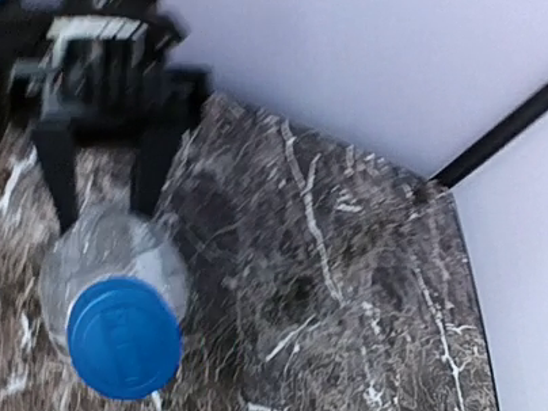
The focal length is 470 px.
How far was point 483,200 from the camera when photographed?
0.776m

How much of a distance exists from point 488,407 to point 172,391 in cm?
45.7

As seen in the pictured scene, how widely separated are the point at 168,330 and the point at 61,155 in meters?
0.116

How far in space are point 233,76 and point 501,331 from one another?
1.879 ft

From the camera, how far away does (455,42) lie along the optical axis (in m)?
0.627

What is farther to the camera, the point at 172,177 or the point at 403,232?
the point at 403,232

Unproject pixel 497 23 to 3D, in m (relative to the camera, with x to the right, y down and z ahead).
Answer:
(0.321, -0.273, 0.595)

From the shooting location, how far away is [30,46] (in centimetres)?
36.4

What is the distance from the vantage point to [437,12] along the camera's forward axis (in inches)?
23.09

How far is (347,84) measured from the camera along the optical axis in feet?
2.274

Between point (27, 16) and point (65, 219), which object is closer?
point (65, 219)

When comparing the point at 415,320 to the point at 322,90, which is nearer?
the point at 415,320

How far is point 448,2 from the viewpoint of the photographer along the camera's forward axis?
0.572m

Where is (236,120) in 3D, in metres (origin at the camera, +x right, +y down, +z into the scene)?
(-0.051, -0.117, 0.627)

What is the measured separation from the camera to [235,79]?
67.9 cm

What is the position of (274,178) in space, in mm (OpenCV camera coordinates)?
(1, -35, 602)

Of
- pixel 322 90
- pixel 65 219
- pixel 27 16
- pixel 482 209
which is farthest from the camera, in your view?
pixel 482 209

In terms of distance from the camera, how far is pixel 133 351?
0.367 feet

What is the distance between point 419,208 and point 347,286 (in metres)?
0.244

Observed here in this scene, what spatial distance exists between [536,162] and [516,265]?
0.585ft

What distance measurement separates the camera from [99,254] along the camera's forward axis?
168 mm

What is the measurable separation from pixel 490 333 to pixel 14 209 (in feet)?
2.265

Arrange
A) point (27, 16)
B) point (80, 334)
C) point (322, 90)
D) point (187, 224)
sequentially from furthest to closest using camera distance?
point (322, 90)
point (187, 224)
point (27, 16)
point (80, 334)
